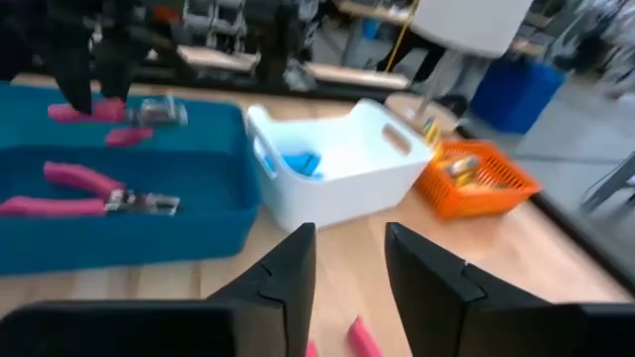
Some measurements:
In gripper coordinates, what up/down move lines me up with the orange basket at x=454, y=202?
Down 10.9 centimeters.
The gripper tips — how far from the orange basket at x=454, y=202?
Roughly 32.4 centimeters.
